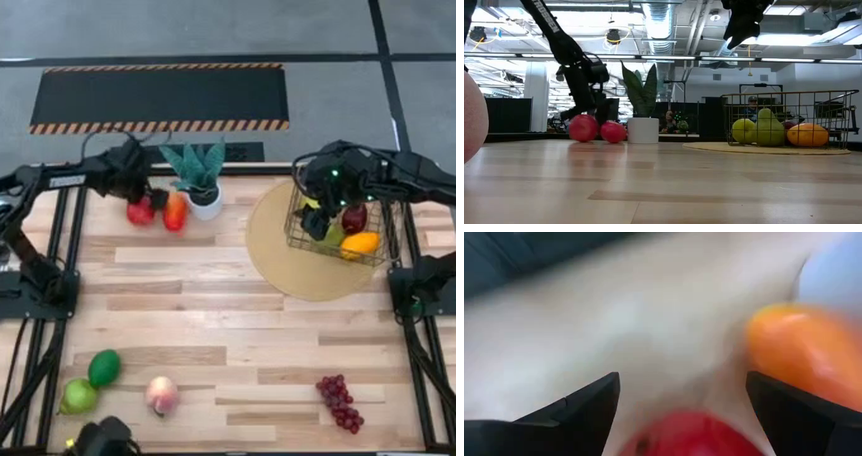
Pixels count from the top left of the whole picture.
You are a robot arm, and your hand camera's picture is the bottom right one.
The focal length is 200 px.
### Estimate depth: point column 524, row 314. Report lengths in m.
The camera is 0.116 meters from point column 524, row 314.

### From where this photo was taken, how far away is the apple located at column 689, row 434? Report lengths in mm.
Close to 129 millimeters.

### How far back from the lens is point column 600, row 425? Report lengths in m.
It's roughly 0.083 meters from the lens.

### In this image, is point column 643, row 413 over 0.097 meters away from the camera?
Yes

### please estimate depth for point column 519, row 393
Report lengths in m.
Somewhere near 0.115 meters.

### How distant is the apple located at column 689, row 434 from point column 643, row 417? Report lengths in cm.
Roughly 3.1 centimeters.

